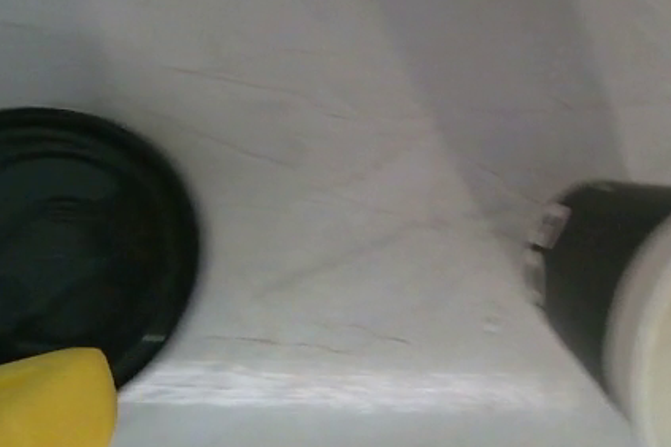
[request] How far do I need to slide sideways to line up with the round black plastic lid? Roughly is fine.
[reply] Left 0.12 meters
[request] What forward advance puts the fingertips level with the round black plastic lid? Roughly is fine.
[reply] 0.10 meters
